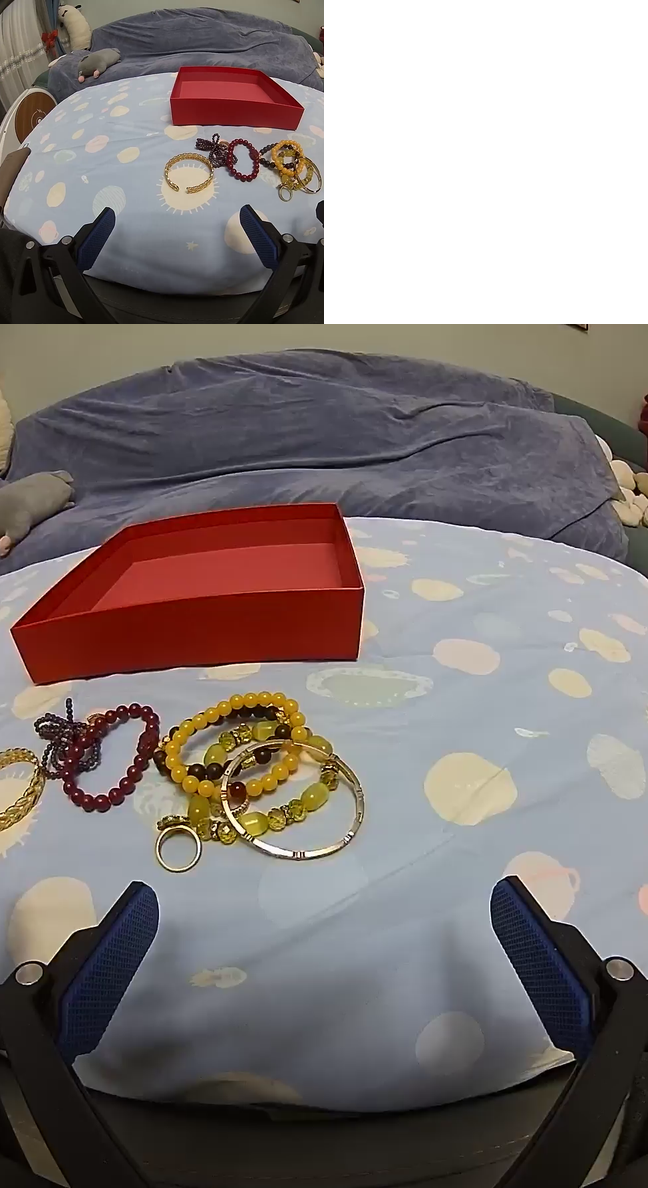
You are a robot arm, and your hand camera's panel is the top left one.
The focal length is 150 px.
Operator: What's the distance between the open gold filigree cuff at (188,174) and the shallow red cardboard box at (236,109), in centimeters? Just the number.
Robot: 12.9
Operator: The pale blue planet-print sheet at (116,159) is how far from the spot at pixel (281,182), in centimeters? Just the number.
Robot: 23.1
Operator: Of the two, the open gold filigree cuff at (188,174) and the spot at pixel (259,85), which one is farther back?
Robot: spot at pixel (259,85)
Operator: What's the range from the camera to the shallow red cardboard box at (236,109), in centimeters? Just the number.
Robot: 20.8
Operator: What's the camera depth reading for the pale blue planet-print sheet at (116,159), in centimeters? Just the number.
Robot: 22.1
